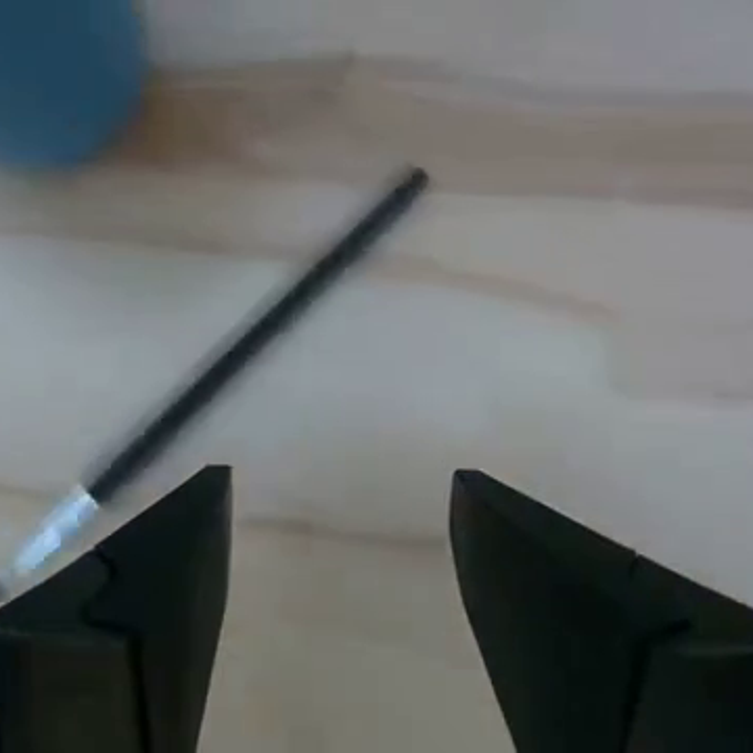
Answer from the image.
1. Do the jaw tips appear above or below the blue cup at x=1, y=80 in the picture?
The jaw tips appear below the blue cup at x=1, y=80 in the picture.
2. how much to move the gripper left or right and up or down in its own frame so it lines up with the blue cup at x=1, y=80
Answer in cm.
Shift 5.9 centimetres to the left and 6.3 centimetres up.
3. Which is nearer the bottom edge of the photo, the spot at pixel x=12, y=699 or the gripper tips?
The spot at pixel x=12, y=699 is closer to the bottom edge than the gripper tips.
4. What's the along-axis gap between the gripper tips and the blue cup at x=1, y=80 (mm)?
Close to 33 millimetres.
